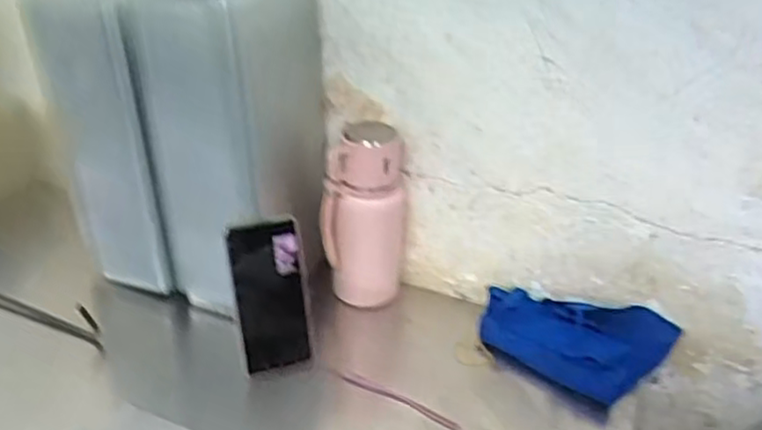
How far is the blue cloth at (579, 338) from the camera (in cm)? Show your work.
Edge pixels: (488, 287), (660, 363)
True size ≈ 20.0 cm
Size in the image = √((660 - 488)² + (363 - 287)²) = 188 px
Focal length ≈ 700 px
Distance = focal length · true size / size in the image = 700 · 20.0 / 188 = 74.5 cm
